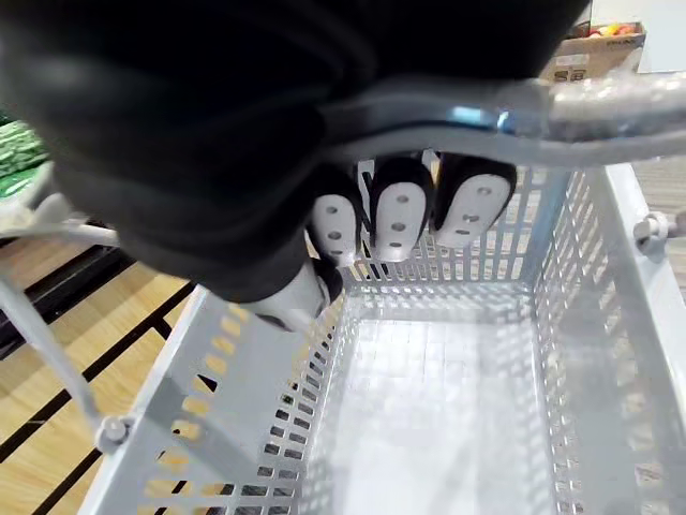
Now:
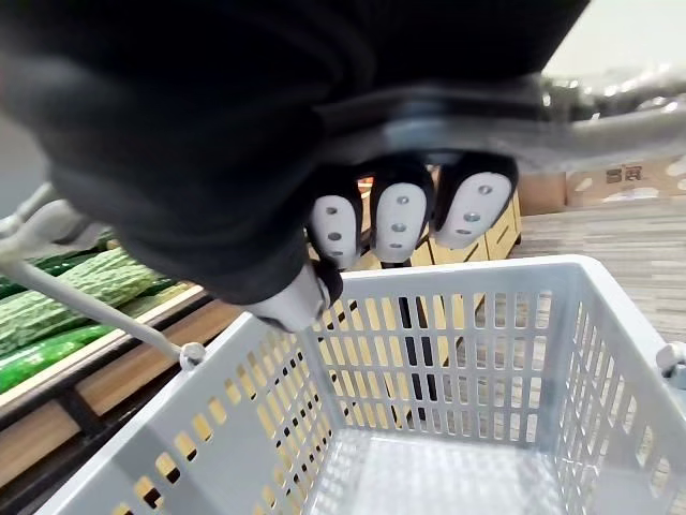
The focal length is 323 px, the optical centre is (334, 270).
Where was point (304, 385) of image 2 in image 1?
hidden
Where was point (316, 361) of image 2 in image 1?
hidden
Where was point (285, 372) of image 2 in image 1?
hidden
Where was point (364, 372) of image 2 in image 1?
hidden
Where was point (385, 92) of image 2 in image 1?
on the gripper
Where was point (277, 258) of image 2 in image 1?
on the gripper
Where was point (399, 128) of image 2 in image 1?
moved
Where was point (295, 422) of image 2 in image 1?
hidden
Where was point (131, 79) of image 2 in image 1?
on the gripper
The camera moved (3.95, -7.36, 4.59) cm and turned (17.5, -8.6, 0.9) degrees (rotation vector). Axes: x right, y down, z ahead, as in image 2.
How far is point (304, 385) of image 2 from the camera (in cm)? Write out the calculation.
In image 1: hidden, so can't triangulate
Estimated depth ~ 31.1 cm
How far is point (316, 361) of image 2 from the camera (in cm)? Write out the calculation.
In image 1: hidden, so can't triangulate
Estimated depth ~ 32.9 cm
